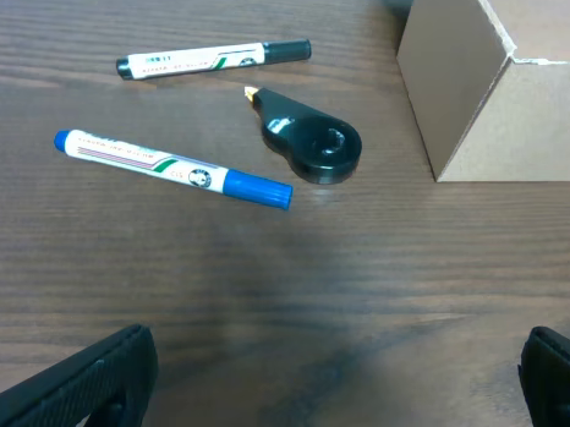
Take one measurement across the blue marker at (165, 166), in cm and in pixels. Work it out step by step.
Actual span ≈ 14.0 cm
Endpoints: (55, 138), (290, 198)
Apparent span = √((290 − 55)² + (198 − 138)²) = 243 px
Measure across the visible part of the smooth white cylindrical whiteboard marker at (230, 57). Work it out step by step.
Actual span ≈ 13.9 cm
Endpoints: (116, 68), (310, 50)
Apparent span = √((310 − 116)² + (68 − 50)²) = 195 px
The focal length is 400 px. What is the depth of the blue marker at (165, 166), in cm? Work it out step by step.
Distance = focal length × actual span / apparent span = 400 × 14.0 / 243 = 23.0 cm
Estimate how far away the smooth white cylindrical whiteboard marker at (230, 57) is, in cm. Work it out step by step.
Distance = focal length × actual span / apparent span = 400 × 13.9 / 195 = 28.5 cm
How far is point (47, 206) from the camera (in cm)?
21.7
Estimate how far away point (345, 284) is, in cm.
21.8
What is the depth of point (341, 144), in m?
0.248
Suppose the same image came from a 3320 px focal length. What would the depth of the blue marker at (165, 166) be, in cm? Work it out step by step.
Distance = focal length × actual span / apparent span = 3320 × 14.0 / 243 = 191.3 cm
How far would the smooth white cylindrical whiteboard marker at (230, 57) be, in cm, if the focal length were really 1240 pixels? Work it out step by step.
Distance = focal length × actual span / apparent span = 1240 × 13.9 / 195 = 88.4 cm
